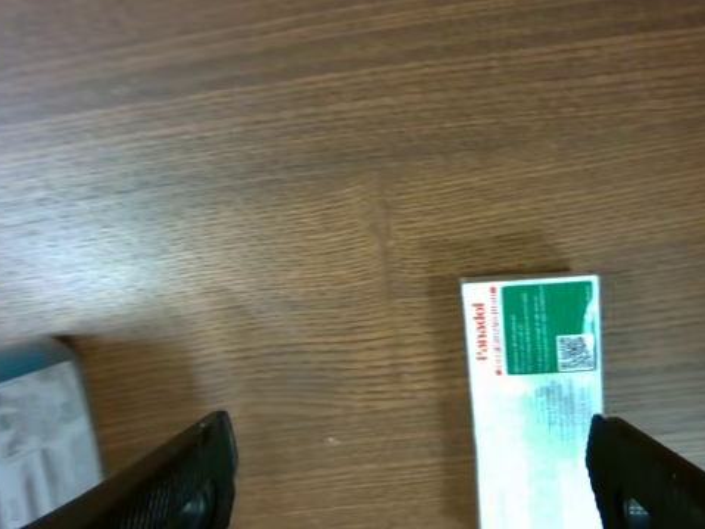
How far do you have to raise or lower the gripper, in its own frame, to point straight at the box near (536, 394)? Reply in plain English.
Go 5.1 centimetres down.
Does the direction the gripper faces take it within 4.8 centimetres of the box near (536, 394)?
No
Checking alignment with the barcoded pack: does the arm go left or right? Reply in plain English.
Confirmed: left.
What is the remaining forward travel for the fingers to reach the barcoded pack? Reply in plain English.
6.3 centimetres or so.
